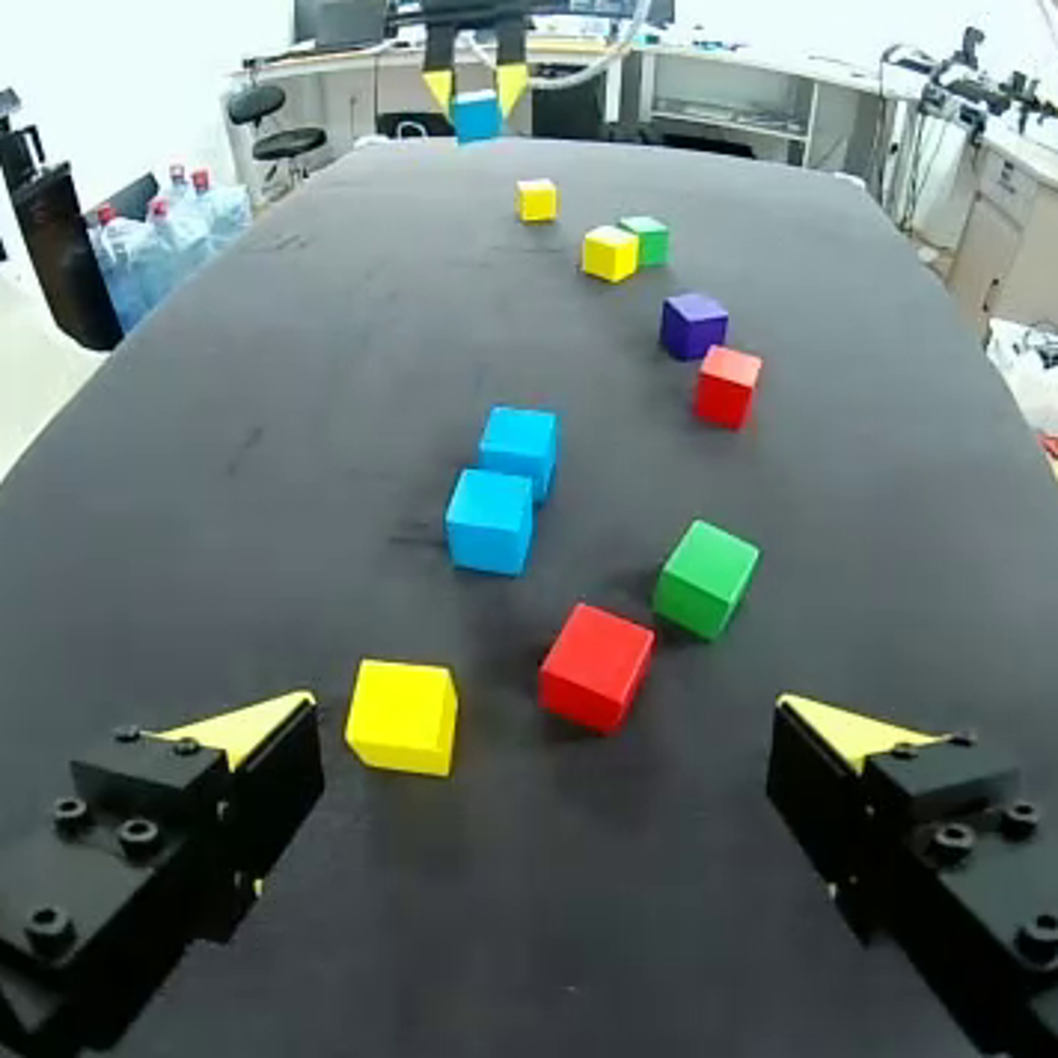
The width of the red cube near x=595, y=664 is 1.2 inches.
Comparing how far the purple cube near x=687, y=316 and the red cube near x=595, y=664 are from the camera, the farther is the purple cube.
Along the camera's viewing axis, the blue cube near x=491, y=509 is 9.9 inches out.
A gripper closing on the green cube near x=708, y=569 needs an opening of about 1.2 inches.
The estimated width of the blue cube near x=491, y=509 is 1.3 inches.
Out of the green cube near x=708, y=569 and the yellow cube near x=405, y=702, the one further from the camera is the green cube.
